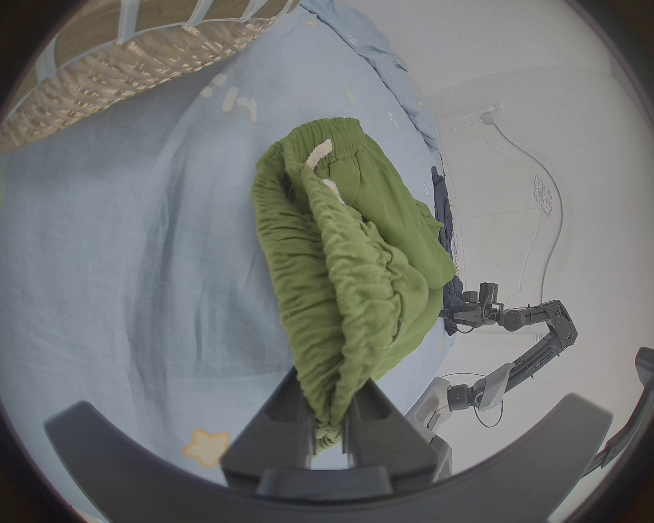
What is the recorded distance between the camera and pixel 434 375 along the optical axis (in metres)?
0.471

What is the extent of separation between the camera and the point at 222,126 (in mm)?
91

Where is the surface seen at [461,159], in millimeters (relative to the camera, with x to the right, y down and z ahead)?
(837, -636, 837)

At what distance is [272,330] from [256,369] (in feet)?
0.094

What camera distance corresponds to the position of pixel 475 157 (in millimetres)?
771

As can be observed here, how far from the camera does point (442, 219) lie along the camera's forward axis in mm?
583

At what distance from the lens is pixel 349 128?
10.9cm

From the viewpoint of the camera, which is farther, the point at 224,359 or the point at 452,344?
the point at 452,344

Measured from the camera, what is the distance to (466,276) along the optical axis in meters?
0.779

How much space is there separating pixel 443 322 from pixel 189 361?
647 mm

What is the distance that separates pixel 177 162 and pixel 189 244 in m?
0.049

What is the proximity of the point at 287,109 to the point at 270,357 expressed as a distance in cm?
21.0

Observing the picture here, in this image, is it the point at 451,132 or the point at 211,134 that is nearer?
the point at 211,134

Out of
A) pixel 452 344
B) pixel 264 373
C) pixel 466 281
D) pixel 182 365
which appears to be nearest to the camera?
pixel 182 365

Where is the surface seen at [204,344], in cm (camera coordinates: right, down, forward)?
(-6.8, 4.6, 8.1)

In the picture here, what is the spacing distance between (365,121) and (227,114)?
23.8 centimetres

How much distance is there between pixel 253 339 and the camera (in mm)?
102

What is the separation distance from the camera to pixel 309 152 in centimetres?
10.0

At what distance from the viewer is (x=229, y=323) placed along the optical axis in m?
0.093

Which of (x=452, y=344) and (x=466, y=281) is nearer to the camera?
(x=452, y=344)

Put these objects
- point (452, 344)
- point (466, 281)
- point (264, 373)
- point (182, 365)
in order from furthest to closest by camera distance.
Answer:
point (466, 281) → point (452, 344) → point (264, 373) → point (182, 365)

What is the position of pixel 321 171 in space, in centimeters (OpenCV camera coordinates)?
(-0.4, -5.7, 10.5)

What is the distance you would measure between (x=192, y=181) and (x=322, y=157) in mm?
79
